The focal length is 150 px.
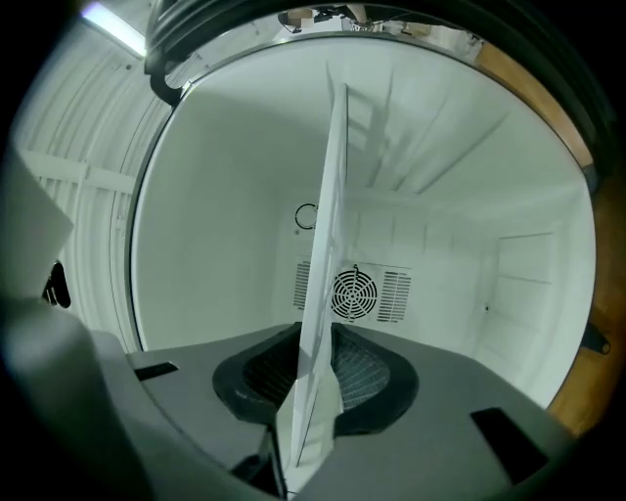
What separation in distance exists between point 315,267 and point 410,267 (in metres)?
0.210

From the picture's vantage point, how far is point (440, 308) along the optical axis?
21.1cm

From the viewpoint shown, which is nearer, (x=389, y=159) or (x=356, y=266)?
(x=389, y=159)

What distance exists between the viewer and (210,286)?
0.141m

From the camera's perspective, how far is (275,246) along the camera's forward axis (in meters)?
0.253

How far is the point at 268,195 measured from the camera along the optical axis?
22.8 centimetres

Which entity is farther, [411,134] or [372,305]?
[372,305]

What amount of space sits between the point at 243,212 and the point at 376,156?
6.90 inches

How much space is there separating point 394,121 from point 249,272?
9.36 inches

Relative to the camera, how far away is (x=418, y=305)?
0.715 ft

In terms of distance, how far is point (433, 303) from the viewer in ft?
0.700

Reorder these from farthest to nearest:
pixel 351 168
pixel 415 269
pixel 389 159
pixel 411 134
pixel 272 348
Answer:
pixel 415 269
pixel 351 168
pixel 389 159
pixel 411 134
pixel 272 348

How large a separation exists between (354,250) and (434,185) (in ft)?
0.512

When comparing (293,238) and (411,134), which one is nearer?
(411,134)

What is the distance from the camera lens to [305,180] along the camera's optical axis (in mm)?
219

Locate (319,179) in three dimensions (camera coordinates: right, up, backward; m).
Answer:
(0.006, 0.108, -0.211)

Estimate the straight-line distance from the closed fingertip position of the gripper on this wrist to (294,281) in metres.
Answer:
0.150

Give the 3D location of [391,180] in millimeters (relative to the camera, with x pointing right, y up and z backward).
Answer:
(108, 99, -184)

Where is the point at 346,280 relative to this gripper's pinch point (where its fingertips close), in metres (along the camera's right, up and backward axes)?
(0.058, 0.005, -0.127)

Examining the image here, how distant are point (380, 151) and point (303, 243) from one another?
6.93 inches

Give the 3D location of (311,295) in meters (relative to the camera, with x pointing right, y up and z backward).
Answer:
(-0.002, -0.026, -0.083)

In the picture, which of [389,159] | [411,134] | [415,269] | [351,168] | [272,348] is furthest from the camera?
[415,269]

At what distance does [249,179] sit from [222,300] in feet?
0.523

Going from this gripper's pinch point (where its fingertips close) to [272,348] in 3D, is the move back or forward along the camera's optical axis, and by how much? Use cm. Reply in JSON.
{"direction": "back", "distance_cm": 4.3}

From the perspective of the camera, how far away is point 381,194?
222 mm

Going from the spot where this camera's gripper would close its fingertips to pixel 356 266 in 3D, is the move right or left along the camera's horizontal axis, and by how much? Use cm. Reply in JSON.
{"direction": "right", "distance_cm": 7.4}

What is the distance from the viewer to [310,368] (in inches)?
3.09
